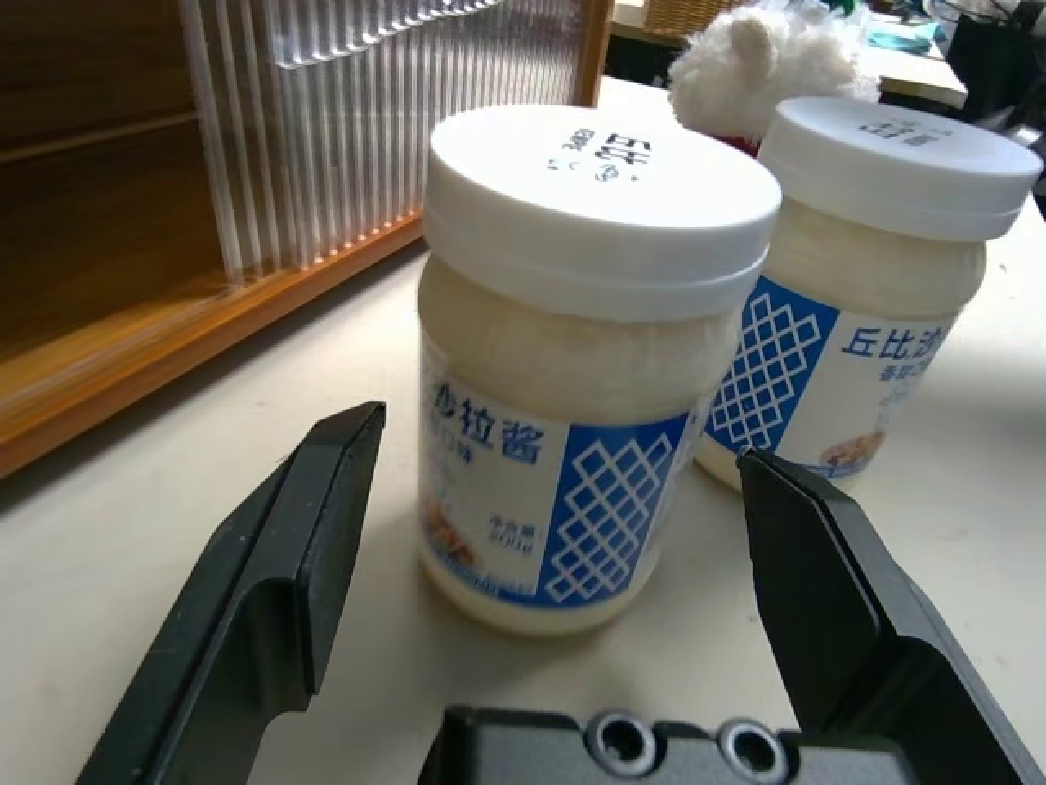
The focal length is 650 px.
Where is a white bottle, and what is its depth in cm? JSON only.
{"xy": [597, 241], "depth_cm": 8.7}
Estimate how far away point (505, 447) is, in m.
0.110
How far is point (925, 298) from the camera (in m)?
0.140
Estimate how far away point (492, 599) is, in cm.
13.2
